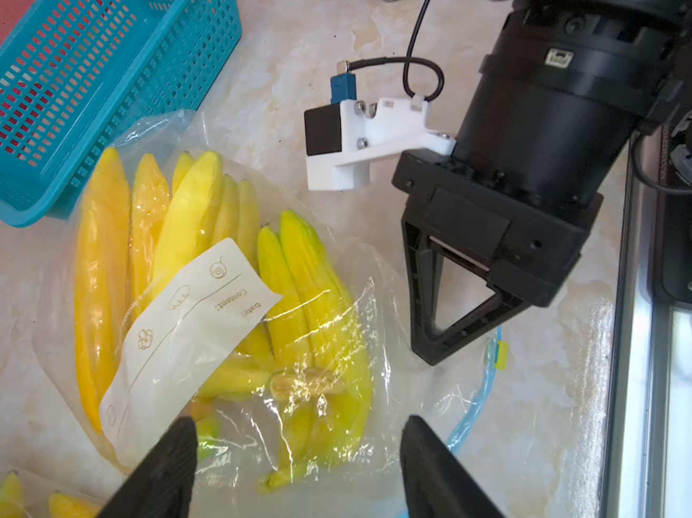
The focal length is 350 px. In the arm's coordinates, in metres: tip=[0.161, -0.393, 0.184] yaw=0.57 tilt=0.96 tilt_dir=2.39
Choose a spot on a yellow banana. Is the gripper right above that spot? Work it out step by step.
Yellow banana: at (102, 239)
Spot straight below the gripper: (386, 421)
Error right in the image ≈ -0.148 m
Error up in the image ≈ 0.097 m
Image right, in the arm's axes = (cos(yaw), sin(yaw)) = (cos(0.57), sin(0.57)) = (0.842, 0.540)
Image up, in the arm's axes = (-sin(yaw), cos(yaw)) = (-0.540, 0.842)
Move = error right · image right + error up · image up = -0.148 · (0.842, 0.540) + 0.097 · (-0.540, 0.842) = (-0.177, 0.002) m
Goal = tip + move = (0.161, -0.393) + (-0.177, 0.002) = (-0.016, -0.391) m
Distance to move = √((-0.177)² + 0.002²) = 0.177 m
Lined up (within 0.02 m)? 0.177 ≥ 0.02, so no
